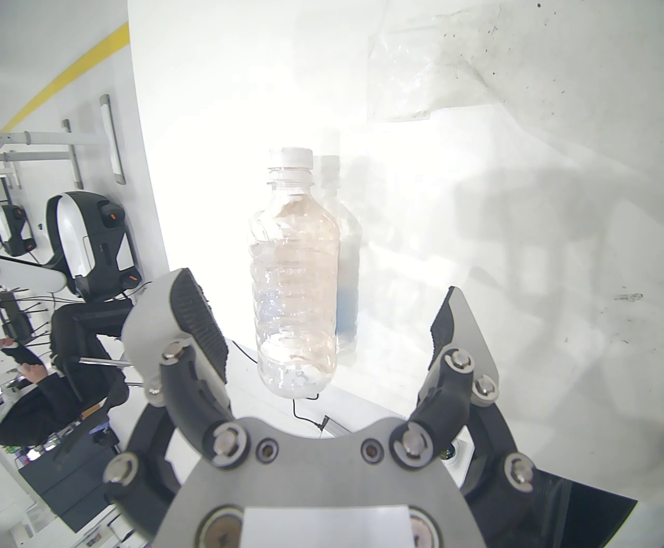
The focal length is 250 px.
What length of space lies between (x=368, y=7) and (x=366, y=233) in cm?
13.6

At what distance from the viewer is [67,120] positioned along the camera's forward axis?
154.2cm

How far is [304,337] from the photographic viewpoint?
0.180 metres

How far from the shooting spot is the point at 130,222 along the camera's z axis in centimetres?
150.1

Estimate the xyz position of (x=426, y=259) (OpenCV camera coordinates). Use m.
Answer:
(0.070, -0.011, 0.167)

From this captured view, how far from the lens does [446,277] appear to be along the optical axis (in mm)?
163

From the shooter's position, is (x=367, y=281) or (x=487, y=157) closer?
(x=487, y=157)

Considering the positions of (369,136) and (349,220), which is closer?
(369,136)

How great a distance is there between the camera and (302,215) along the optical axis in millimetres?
163

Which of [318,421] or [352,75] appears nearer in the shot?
[352,75]

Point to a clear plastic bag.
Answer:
(415, 78)

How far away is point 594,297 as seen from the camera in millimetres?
127

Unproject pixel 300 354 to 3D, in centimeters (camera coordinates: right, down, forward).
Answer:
(-1.7, 5.8, 18.2)

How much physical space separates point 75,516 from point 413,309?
5053mm

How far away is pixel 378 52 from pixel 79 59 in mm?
2181

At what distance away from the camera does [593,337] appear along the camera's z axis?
13.2cm

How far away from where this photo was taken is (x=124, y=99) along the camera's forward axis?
3.856ft

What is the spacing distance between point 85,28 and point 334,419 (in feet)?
8.195

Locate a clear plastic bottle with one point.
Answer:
[293,270]
